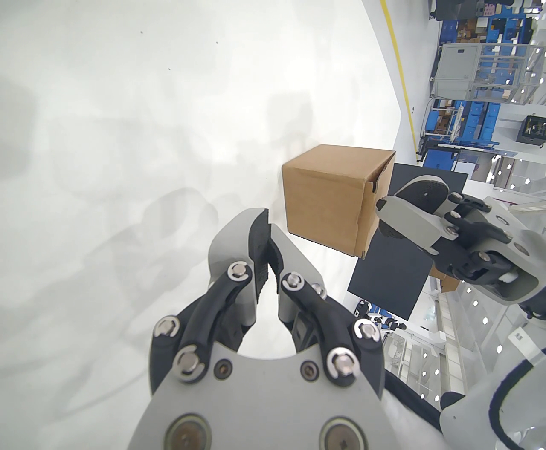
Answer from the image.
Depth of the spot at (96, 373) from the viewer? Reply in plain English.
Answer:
It's 0.117 m away.
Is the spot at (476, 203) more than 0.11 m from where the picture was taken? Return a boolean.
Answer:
True
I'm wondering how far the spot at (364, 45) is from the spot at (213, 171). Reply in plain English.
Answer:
My estimate is 0.282 m.
